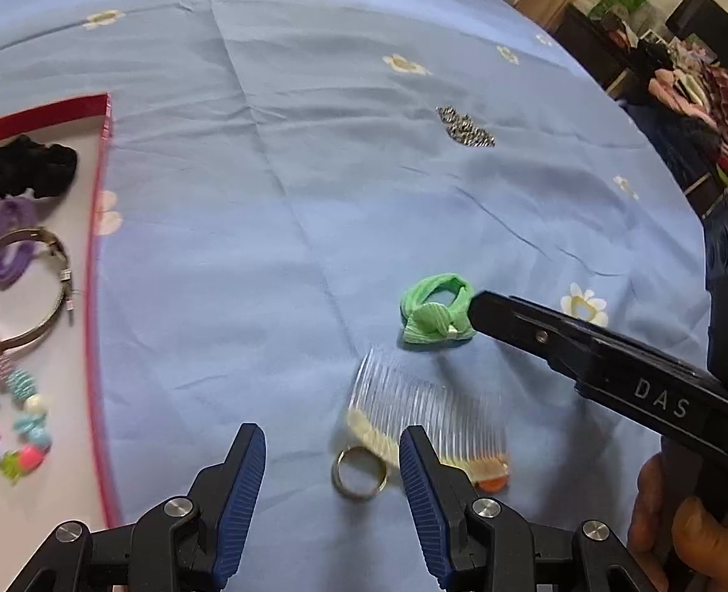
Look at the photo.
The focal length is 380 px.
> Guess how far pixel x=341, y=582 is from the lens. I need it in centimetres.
12.0 cm
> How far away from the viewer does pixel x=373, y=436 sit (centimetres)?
14.6 cm
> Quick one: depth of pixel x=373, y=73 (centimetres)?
32.2 cm
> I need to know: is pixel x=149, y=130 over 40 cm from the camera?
no
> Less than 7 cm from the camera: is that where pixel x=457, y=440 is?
no
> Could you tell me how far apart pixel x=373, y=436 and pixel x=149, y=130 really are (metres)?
0.228 m
